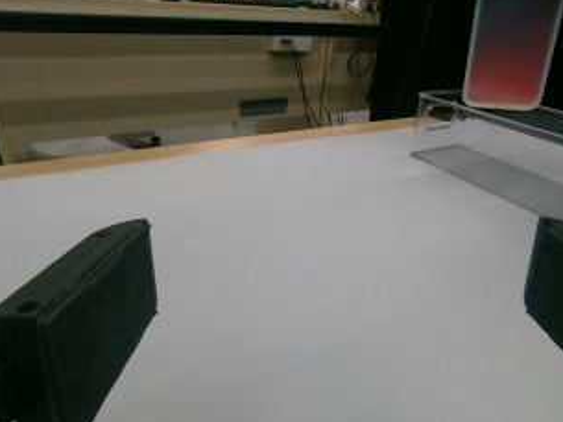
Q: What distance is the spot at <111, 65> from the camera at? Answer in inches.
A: ~50.5 inches
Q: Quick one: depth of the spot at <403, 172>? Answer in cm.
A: ~42.8 centimeters
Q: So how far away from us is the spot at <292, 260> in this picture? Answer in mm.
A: ~275 millimeters
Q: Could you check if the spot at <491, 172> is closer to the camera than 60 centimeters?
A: yep
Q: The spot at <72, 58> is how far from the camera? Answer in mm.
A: ~1222 millimeters
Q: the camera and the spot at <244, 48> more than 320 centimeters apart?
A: nope
